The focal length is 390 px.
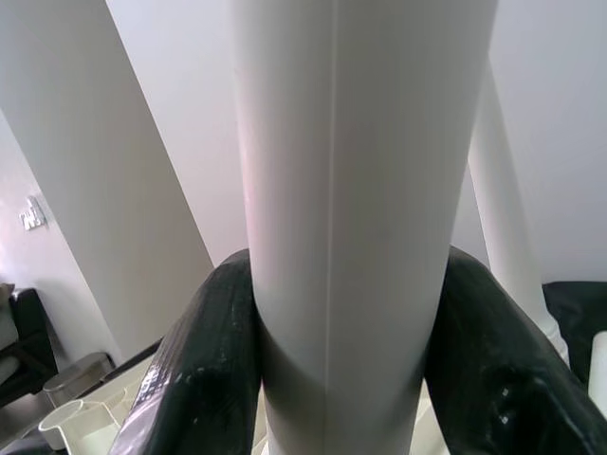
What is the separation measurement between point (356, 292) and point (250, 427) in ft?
0.10

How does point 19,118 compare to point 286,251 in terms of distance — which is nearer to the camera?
point 286,251

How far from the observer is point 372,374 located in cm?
6.4

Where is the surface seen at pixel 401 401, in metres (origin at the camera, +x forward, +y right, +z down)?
(0.069, 0.018, 0.032)

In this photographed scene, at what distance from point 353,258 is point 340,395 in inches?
1.04

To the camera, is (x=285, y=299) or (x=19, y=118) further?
(x=19, y=118)

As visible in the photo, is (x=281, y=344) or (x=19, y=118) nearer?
(x=281, y=344)

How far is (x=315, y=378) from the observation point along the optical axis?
6.5cm

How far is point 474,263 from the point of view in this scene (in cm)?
7.3

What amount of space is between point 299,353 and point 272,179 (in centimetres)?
2.9

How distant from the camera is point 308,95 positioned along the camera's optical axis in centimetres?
5.3

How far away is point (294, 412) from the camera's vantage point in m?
0.07

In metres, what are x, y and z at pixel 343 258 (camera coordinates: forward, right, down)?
(0.056, 0.006, 0.005)

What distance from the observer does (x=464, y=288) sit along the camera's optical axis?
0.07 meters

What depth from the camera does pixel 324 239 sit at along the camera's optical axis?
0.06 m

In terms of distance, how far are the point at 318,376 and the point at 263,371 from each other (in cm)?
1.3

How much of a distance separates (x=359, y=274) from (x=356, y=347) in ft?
0.04

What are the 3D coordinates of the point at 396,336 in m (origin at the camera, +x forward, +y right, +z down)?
(0.061, 0.015, 0.018)

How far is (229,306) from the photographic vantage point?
6.4cm

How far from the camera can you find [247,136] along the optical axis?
0.194ft
